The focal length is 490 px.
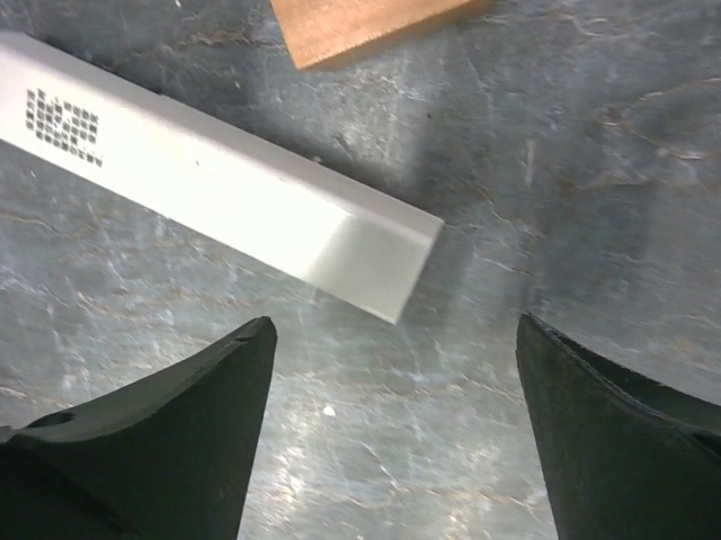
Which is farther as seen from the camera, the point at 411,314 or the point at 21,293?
the point at 21,293

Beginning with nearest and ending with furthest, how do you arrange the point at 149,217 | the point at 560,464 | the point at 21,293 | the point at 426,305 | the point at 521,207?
the point at 560,464 < the point at 521,207 < the point at 426,305 < the point at 149,217 < the point at 21,293

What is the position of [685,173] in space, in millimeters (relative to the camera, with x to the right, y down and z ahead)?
(89, -26, 126)

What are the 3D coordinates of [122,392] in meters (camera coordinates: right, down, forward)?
(-0.044, 0.023, 0.093)

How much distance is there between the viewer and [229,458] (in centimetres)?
11.1

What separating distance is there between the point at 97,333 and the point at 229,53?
0.134 meters

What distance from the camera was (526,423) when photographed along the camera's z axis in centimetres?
16.8

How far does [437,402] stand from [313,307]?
0.057 meters

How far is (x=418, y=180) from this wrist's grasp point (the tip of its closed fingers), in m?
0.046

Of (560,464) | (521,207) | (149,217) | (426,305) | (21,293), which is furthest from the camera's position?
(21,293)

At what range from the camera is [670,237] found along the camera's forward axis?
0.434ft

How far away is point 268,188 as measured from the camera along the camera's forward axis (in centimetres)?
14.1

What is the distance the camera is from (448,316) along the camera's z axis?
16.2 cm

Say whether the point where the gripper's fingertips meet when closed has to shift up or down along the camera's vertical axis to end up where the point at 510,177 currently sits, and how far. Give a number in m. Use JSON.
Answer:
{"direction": "up", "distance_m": 0.045}

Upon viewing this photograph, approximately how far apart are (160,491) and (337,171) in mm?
104

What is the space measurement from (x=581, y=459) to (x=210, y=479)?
7.5cm

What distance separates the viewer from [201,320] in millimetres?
196

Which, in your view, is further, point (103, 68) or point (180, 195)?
point (103, 68)

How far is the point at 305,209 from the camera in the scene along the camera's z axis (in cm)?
13.9

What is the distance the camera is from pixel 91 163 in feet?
0.502

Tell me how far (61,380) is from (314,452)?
12.6cm

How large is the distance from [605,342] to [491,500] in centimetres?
8.0

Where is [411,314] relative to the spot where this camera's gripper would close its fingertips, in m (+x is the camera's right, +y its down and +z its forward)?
(0.007, -0.002, 0.017)

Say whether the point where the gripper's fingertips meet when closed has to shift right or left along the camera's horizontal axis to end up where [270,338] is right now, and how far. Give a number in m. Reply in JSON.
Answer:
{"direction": "left", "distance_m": 0.037}

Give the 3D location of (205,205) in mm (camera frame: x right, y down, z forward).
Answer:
(-45, -19, 148)

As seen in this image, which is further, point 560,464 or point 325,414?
point 325,414

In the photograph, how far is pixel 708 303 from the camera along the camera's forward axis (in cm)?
13.5
